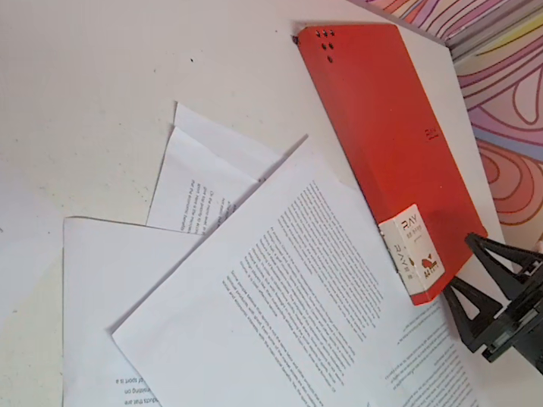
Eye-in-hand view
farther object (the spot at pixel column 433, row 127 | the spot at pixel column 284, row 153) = the spot at pixel column 433, row 127
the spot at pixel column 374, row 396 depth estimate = 48.3 centimeters
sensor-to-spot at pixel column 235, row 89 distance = 48.4 centimeters
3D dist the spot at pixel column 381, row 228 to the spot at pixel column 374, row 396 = 17.1 centimeters
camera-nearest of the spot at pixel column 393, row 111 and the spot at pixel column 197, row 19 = the spot at pixel column 197, row 19
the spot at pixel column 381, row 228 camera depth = 57.2 centimeters
